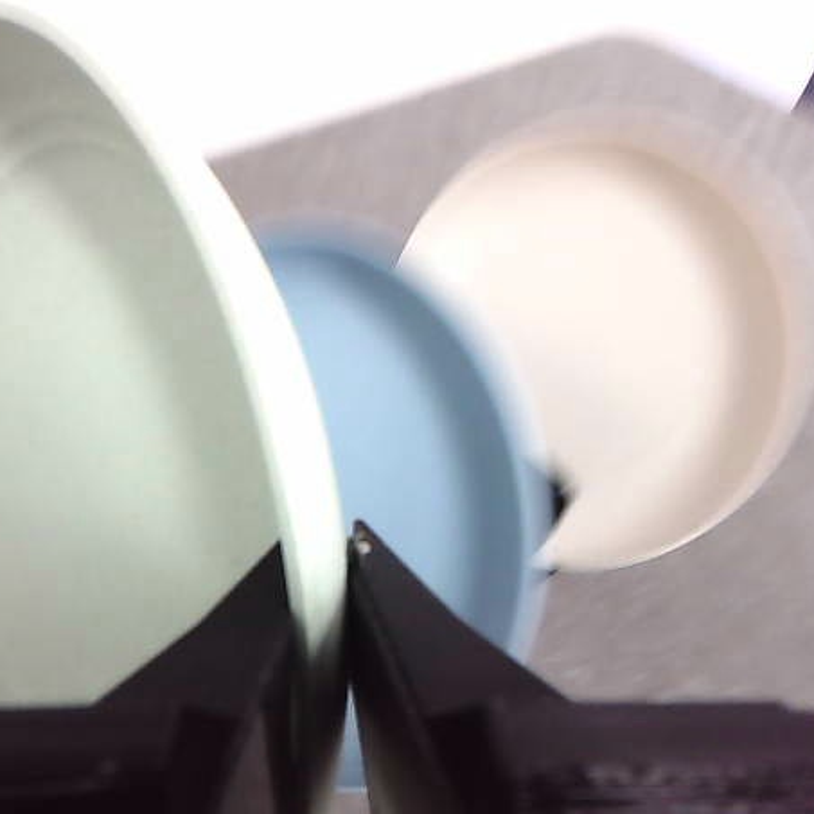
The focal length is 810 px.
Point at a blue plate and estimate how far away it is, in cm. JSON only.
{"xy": [407, 403], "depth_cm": 29.0}
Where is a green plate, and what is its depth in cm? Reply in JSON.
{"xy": [49, 419], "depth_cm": 18.9}
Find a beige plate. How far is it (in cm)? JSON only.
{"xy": [622, 349], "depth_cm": 38.5}
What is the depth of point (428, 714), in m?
0.077
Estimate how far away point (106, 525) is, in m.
0.181
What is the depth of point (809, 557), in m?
0.432
